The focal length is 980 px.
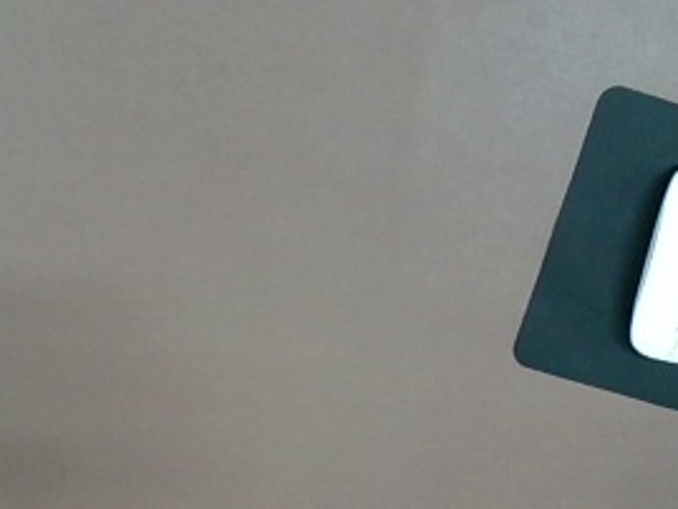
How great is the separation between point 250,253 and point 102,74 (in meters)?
0.125

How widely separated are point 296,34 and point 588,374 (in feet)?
0.830

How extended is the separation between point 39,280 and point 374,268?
0.618 ft

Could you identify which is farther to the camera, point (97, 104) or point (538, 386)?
point (538, 386)

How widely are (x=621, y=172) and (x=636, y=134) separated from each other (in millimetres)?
21

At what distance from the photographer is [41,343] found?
546 mm

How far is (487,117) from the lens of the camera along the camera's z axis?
0.549m

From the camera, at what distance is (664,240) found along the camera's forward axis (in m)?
0.540

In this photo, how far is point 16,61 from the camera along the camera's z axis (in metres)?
0.526

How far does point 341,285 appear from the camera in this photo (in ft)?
1.817

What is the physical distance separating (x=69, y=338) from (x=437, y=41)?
0.260 m

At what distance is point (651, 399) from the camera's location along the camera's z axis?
22.69 inches

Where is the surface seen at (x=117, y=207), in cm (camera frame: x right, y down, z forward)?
(-12.3, -2.5, 54.0)

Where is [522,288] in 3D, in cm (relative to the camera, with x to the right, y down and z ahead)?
(10.3, 2.0, 56.2)

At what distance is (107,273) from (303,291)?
111 millimetres

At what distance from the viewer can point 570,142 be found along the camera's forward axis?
554 millimetres

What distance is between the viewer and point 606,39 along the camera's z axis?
21.57 inches

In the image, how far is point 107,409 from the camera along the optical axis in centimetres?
55.4

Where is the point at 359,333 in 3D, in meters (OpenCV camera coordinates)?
(0.011, 0.046, 0.558)
